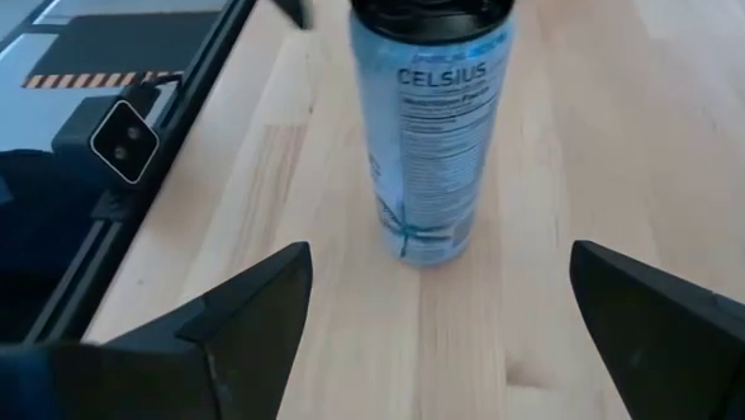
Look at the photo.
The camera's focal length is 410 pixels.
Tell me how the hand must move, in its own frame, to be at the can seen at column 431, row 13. Left: 3 millimeters, up: 63 millimeters and forward: 42 millimeters.
